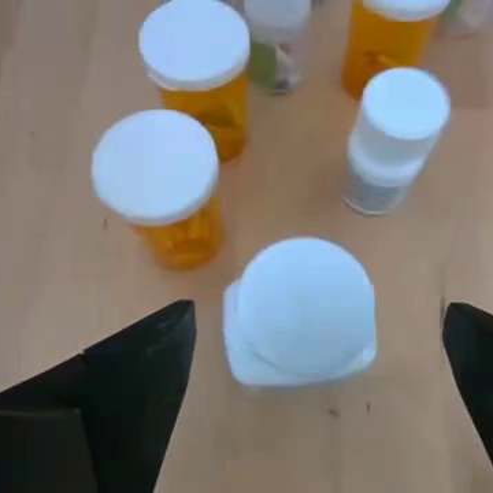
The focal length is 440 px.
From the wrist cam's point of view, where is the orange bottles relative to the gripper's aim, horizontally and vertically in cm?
left by 5.5 centimetres / up by 2.1 centimetres
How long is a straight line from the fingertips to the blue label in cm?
2.5 centimetres
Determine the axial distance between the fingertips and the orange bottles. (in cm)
6.8 centimetres
